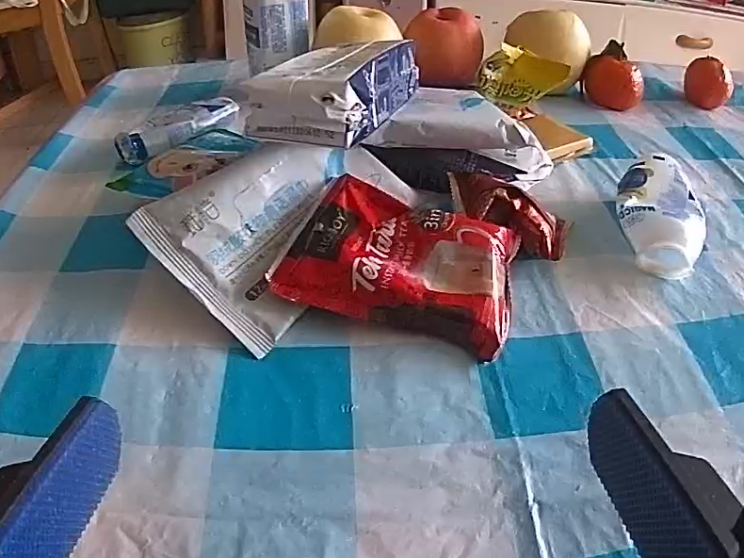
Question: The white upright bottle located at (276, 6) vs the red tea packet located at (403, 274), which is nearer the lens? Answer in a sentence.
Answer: Between the white upright bottle located at (276, 6) and the red tea packet located at (403, 274), the one closer to the camera is the red tea packet.

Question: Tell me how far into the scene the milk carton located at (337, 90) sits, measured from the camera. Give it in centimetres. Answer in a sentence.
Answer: Looking through the camera, the milk carton located at (337, 90) is about 24.1 centimetres away.

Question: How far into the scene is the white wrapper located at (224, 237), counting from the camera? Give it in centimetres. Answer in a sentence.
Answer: The white wrapper located at (224, 237) lies at roughly 28.0 centimetres from the camera.

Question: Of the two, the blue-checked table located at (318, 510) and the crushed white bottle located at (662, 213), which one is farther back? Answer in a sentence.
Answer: Comparing the crushed white bottle located at (662, 213) and the blue-checked table located at (318, 510), the more distant object is the crushed white bottle.

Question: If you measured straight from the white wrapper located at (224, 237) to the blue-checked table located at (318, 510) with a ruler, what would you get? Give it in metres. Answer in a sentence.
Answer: Going straight from the white wrapper located at (224, 237) to the blue-checked table located at (318, 510) covers 0.142 metres.

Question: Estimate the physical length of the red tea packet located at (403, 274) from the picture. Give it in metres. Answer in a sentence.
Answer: The overall length of the red tea packet located at (403, 274) works out to 0.106 metres.

